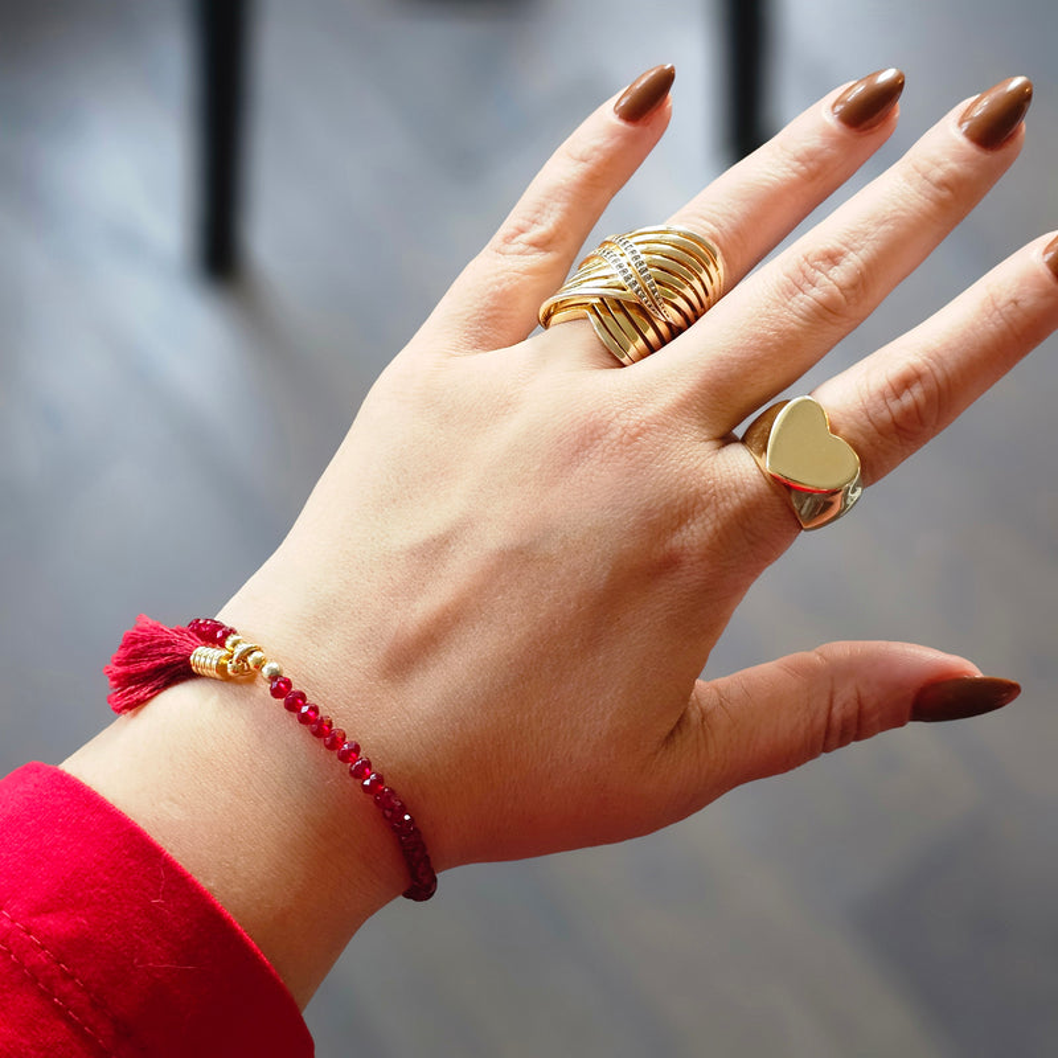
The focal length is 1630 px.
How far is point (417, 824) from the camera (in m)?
0.28
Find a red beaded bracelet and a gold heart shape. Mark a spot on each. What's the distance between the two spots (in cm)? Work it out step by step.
Red beaded bracelet: at (245, 661), depth ~ 27.5 cm
Gold heart shape: at (810, 450), depth ~ 27.6 cm
Difference in the image plane ~ 10.2 cm
Depth difference = 27.6 - 27.5 = 0.1 cm
Total distance = sqrt(difference in the image plane**2 + depth difference**2) = sqrt(10.2**2 + 0.1**2) = 10.2 cm
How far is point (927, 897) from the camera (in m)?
0.36
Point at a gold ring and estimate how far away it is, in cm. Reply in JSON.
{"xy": [640, 290], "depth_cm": 29.4}
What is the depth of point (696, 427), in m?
0.28
